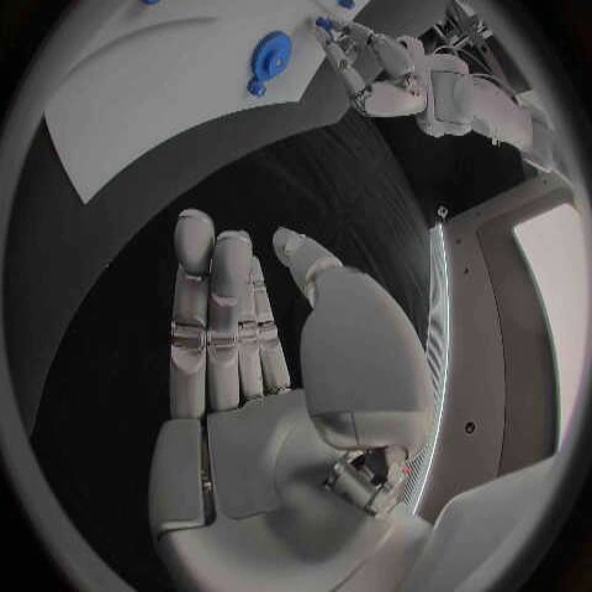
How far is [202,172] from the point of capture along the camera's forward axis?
238mm

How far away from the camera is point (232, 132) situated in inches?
8.50

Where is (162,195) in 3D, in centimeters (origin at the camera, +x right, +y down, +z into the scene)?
(-19.7, -12.2, 18.8)

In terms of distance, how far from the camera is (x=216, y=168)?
0.266 meters

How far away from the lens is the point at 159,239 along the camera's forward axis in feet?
0.697

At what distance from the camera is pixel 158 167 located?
0.143 metres

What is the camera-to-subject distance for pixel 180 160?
171 millimetres

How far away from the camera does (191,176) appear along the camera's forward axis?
8.73 inches

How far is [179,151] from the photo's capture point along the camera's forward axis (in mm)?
156

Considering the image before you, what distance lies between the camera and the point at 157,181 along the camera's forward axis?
16.0 centimetres
